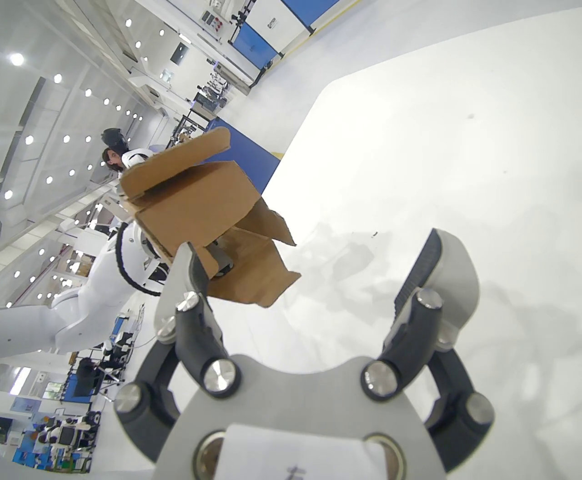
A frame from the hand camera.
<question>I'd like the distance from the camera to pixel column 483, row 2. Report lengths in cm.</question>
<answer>Around 122.4 cm.</answer>
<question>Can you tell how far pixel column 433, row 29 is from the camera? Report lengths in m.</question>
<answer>The depth is 1.458 m.</answer>
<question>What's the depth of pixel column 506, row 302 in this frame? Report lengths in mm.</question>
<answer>Roughly 194 mm from the viewpoint.</answer>
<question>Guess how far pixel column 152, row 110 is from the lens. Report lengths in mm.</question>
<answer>Estimated at 5351 mm.</answer>
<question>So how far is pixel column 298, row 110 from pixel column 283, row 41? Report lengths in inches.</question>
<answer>Somewhere around 100.7 in.</answer>
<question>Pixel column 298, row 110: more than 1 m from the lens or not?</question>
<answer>Yep.</answer>
